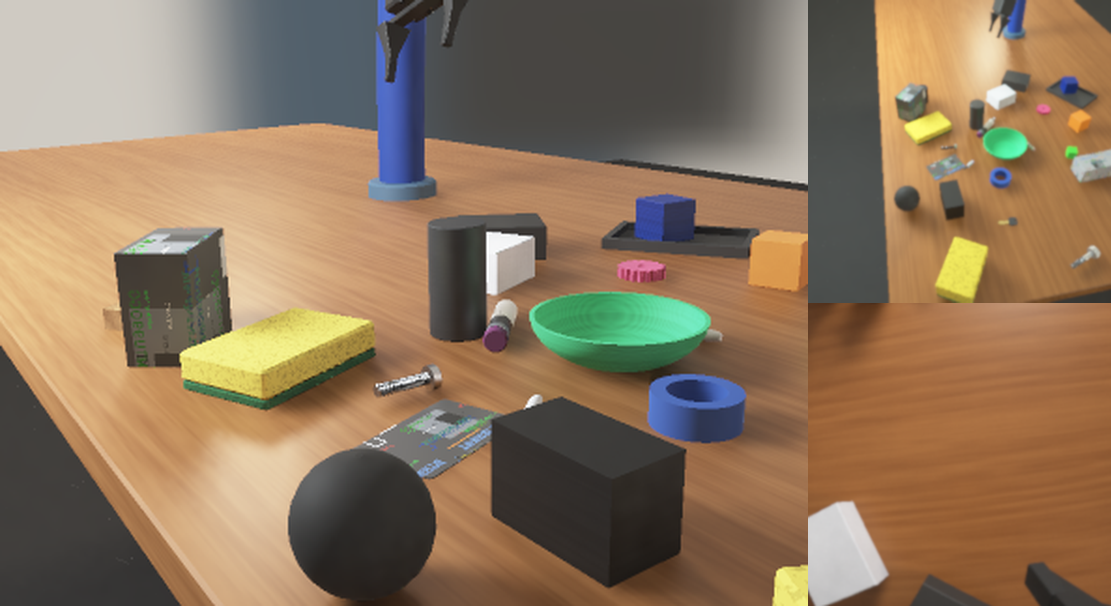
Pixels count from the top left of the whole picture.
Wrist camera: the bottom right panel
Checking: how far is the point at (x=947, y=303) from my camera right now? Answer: Roughly 11.8 in.
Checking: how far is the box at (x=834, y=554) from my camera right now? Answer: Roughly 9.7 in.
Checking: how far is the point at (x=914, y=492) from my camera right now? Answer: Roughly 11.2 in.
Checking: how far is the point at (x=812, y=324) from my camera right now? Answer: Roughly 12.0 in.
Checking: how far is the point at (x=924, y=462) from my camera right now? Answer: Roughly 11.3 in.
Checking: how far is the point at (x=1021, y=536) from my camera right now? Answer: Roughly 10.9 in.
